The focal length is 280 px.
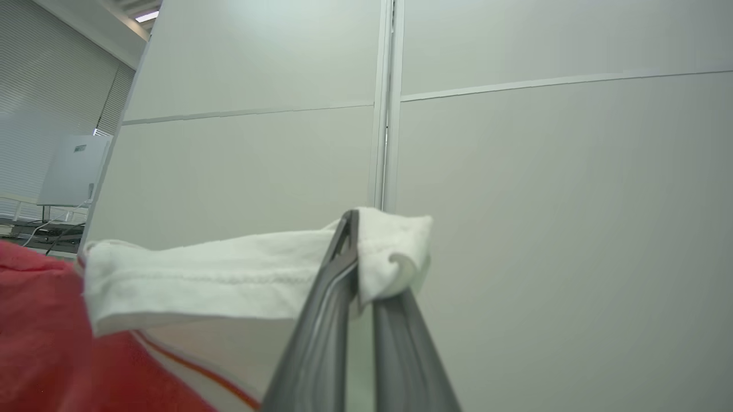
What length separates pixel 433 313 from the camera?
2.093ft

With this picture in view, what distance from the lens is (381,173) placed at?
2.490 feet

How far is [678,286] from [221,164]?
1.183 m

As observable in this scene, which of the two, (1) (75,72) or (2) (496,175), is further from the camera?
(1) (75,72)

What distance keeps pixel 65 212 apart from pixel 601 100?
1919 mm

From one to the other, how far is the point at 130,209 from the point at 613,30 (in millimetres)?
1508

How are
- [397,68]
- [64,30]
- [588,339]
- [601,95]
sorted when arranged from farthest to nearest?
[64,30] → [397,68] → [601,95] → [588,339]

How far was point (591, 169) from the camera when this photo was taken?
635 mm

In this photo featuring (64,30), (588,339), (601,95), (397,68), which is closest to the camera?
(588,339)

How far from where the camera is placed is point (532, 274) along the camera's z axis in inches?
24.10

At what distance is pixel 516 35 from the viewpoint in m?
0.765

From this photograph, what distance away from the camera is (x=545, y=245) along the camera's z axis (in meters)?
0.621

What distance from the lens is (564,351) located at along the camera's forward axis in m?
0.556

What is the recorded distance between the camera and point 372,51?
0.875 meters

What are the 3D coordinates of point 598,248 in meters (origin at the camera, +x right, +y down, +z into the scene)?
(0.505, 0.097, 0.593)

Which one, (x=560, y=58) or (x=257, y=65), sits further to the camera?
(x=257, y=65)

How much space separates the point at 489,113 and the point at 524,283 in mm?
429

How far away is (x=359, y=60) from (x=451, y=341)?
82.5 cm

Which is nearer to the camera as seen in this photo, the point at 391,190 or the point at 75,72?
the point at 391,190

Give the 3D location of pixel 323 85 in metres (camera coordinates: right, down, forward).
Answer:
(-0.130, -0.372, 0.885)

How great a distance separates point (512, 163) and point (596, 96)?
26.4cm

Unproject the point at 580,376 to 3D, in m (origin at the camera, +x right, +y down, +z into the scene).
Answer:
(0.427, 0.344, 0.536)

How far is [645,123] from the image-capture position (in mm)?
627
